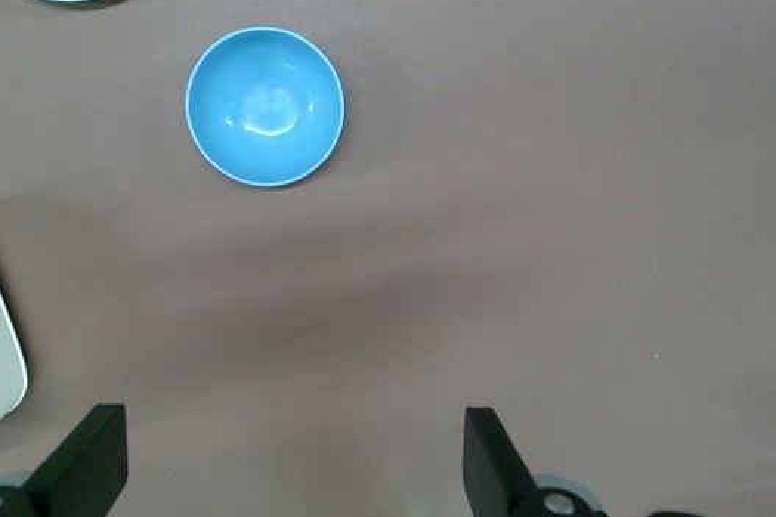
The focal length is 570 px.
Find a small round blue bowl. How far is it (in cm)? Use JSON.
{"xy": [265, 104], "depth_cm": 52.5}
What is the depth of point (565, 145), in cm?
55.5
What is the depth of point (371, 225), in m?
0.564
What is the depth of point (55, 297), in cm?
56.8
